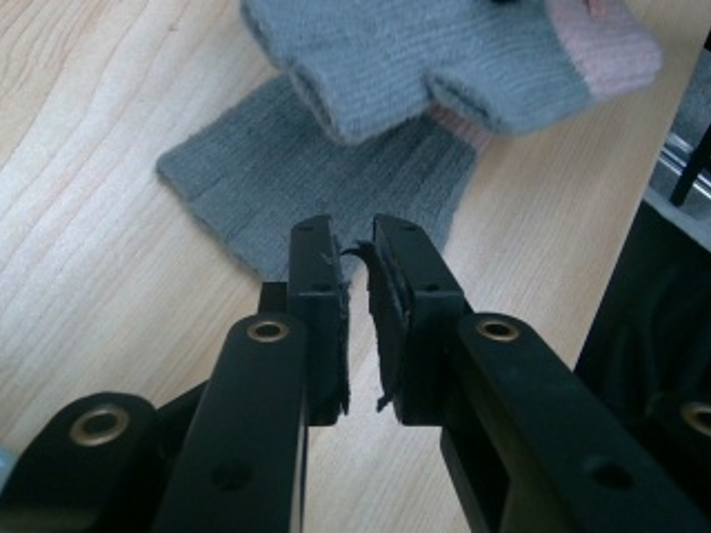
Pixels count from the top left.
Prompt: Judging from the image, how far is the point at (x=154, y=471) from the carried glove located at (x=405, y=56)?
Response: It's about 11.8 cm.

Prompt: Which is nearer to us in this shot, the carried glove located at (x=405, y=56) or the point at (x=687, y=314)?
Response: The carried glove located at (x=405, y=56) is the nearer one.

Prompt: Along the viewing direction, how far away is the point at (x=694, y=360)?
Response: It's 24.5 cm away.

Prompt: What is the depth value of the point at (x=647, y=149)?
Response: Maybe 26.9 cm.

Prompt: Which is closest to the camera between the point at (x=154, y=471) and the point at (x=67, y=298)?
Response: It's the point at (x=154, y=471).

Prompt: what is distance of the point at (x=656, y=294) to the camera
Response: Roughly 26.6 cm.

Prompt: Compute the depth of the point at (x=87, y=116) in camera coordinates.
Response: Close to 18.9 cm.

